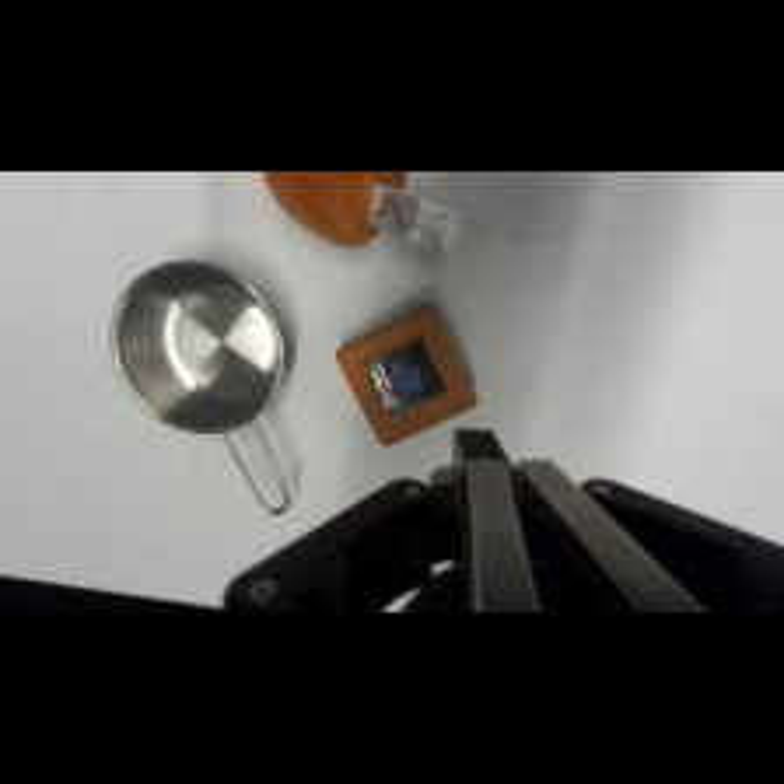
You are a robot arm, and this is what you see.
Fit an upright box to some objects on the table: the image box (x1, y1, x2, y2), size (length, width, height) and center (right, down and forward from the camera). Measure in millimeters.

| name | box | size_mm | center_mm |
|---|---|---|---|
| stainless steel measuring cup | [112, 262, 290, 514] | [199, 129, 46] | [-131, -14, 364] |

